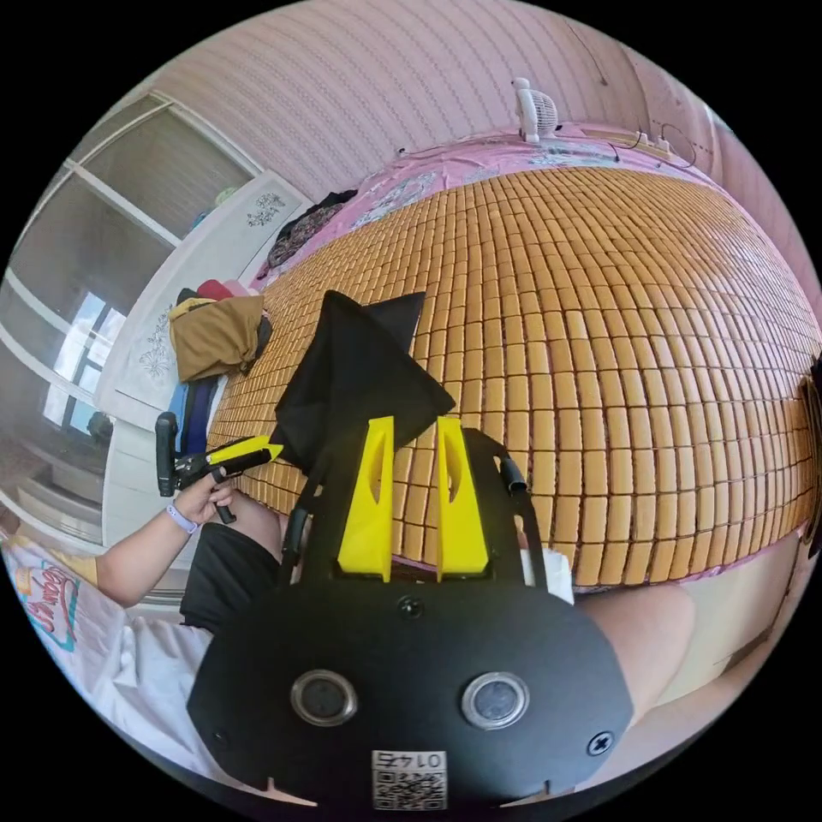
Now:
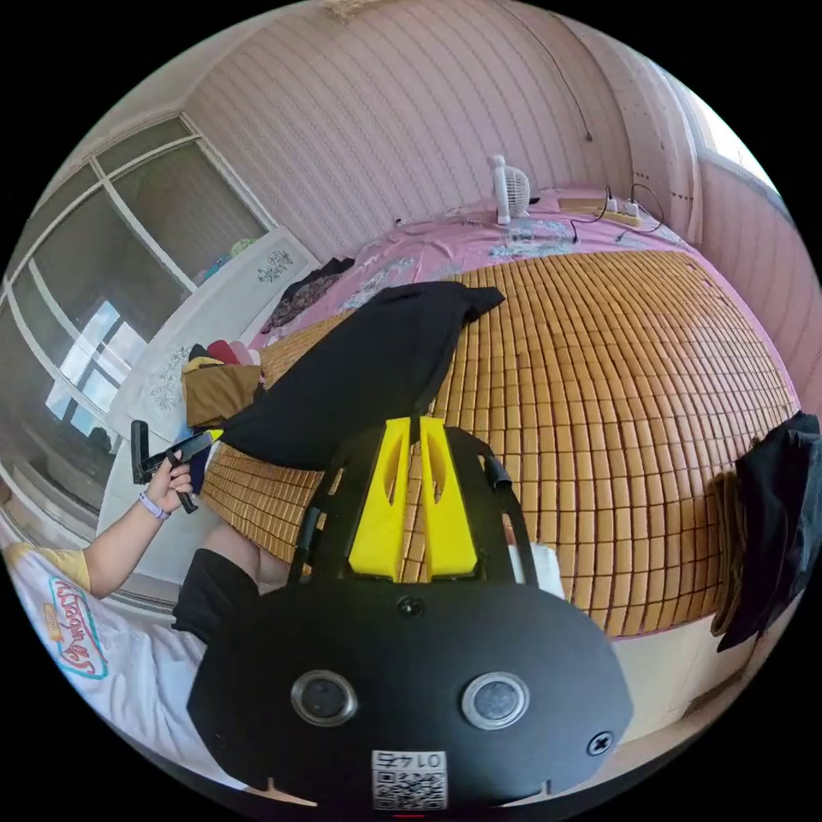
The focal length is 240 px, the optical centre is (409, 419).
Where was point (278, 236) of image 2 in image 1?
[266, 180]
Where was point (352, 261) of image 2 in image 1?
[354, 191]
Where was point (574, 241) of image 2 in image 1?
[616, 160]
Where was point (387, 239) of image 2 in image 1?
[392, 167]
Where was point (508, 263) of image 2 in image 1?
[554, 169]
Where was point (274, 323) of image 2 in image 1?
[271, 264]
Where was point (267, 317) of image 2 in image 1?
[263, 260]
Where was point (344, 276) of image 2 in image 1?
[349, 203]
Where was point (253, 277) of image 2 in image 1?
[242, 223]
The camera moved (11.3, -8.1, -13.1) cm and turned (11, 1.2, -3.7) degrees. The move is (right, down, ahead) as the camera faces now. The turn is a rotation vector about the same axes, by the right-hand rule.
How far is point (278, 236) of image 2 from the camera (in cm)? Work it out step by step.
In image 1: (266, 180)
Lens distortion: too large to triangulate
Estimated depth ≈ 142.6 cm
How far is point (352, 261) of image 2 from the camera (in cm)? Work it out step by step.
In image 1: (354, 191)
Lens distortion: too large to triangulate
Estimated depth ≈ 132.1 cm
